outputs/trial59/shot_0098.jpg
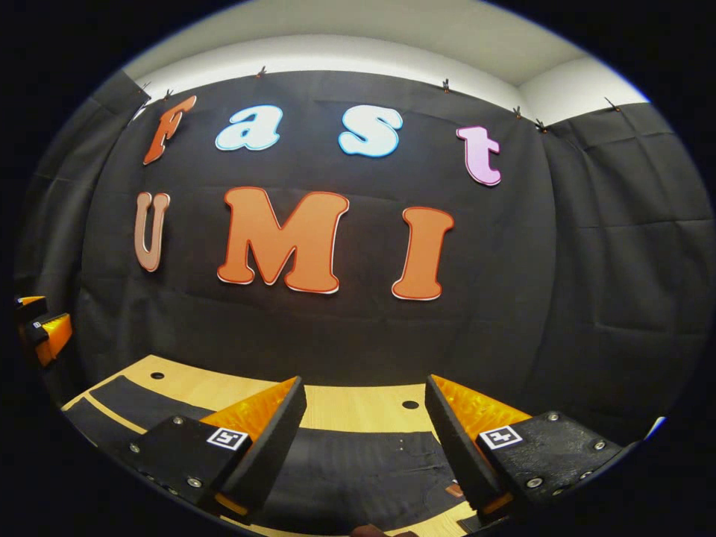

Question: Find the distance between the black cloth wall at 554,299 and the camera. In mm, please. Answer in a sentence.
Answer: The black cloth wall at 554,299 appears at a camera distance of 770 mm.

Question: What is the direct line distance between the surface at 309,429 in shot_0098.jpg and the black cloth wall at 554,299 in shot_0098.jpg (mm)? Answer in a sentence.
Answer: distance from the surface at 309,429 in shot_0098.jpg to the black cloth wall at 554,299 in shot_0098.jpg is roughly 1070 mm

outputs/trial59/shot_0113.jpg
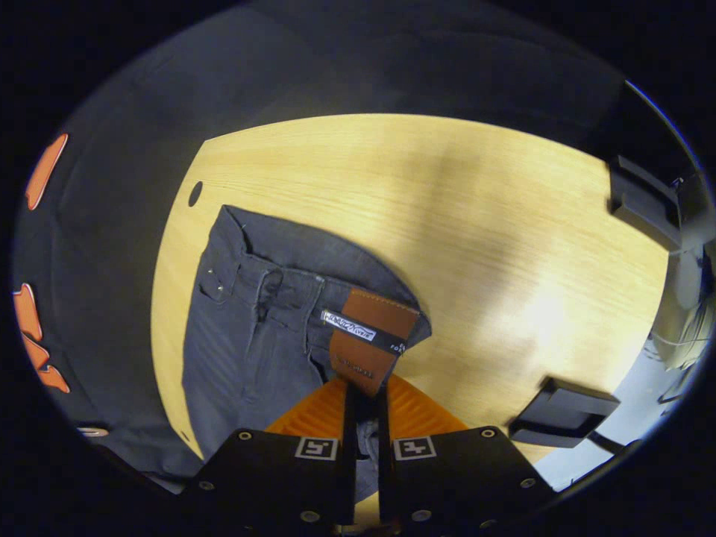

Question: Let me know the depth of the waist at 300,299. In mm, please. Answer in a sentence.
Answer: Seen from the camera, the waist at 300,299 lies at a depth of 186 mm.

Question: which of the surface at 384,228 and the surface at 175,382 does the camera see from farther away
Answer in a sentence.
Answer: Looking at the surface at 384,228 and the surface at 175,382, the one further back is the surface at 175,382.

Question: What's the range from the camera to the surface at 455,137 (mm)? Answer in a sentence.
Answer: The surface at 455,137 appears at a camera distance of 170 mm.

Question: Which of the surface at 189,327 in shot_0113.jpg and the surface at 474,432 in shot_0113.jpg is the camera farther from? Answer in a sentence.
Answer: Of the surface at 189,327 in shot_0113.jpg and the surface at 474,432 in shot_0113.jpg, the one with the larger depth is the surface at 189,327 in shot_0113.jpg.

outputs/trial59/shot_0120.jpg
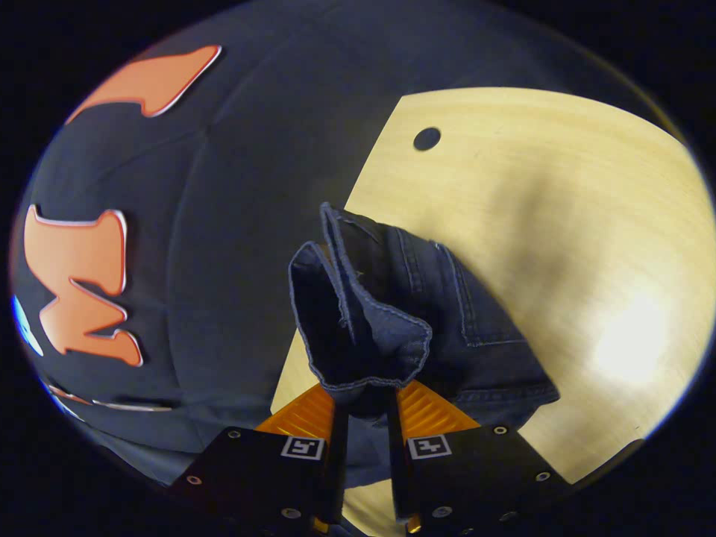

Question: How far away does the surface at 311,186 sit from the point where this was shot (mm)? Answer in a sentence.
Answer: The distance from the camera to the surface at 311,186 comes out to 398 mm.

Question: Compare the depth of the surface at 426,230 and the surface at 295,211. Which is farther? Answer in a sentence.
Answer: In terms of distance to the camera, between the surface at 426,230 and the surface at 295,211 the larger belongs to the surface at 295,211.

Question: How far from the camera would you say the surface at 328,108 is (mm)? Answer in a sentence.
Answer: The camera is separated from the surface at 328,108 by 326 mm.

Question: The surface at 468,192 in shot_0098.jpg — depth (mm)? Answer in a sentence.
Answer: The camera depth at the surface at 468,192 in shot_0098.jpg is 733 mm.

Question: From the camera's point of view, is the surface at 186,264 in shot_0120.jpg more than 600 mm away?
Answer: no

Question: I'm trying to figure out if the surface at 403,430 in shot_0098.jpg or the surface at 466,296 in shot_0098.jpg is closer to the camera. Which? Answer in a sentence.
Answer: For the surface at 403,430 in shot_0098.jpg versus the surface at 466,296 in shot_0098.jpg, closer to the camera is the surface at 403,430 in shot_0098.jpg.

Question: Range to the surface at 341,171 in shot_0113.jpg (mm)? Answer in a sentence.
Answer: The distance between the lens and the surface at 341,171 in shot_0113.jpg is 211 mm.

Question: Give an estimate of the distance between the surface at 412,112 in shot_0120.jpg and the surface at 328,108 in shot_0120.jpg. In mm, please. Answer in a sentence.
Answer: The distance separating the surface at 412,112 in shot_0120.jpg and the surface at 328,108 in shot_0120.jpg is roughly 177 mm.

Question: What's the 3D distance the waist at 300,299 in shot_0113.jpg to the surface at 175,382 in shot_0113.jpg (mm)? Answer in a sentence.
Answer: The distance from the waist at 300,299 in shot_0113.jpg to the surface at 175,382 in shot_0113.jpg is 447 mm.

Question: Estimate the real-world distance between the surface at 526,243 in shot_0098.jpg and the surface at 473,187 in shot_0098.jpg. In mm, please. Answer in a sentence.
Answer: The surface at 526,243 in shot_0098.jpg and the surface at 473,187 in shot_0098.jpg are 340 mm apart.

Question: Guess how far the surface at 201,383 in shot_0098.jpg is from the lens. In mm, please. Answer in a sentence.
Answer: By my estimate, the surface at 201,383 in shot_0098.jpg is 569 mm from the camera.

